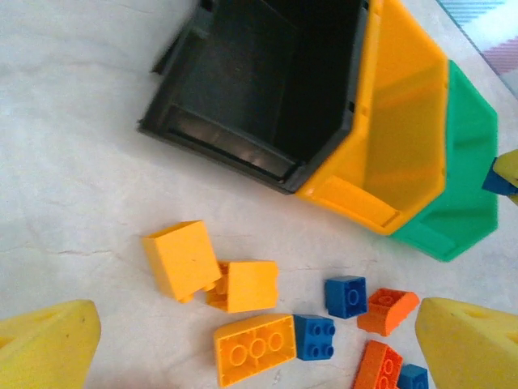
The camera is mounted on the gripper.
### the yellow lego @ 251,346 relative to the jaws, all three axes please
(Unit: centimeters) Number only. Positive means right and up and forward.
-0.3, -11.5, 8.1

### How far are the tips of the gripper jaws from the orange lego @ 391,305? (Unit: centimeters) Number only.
26.1

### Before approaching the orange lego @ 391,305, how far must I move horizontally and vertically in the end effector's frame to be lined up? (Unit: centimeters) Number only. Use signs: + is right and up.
13.2, -15.8

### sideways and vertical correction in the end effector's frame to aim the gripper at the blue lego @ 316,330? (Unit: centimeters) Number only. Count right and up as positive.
4.9, -13.6

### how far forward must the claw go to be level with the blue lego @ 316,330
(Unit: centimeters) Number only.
11.3

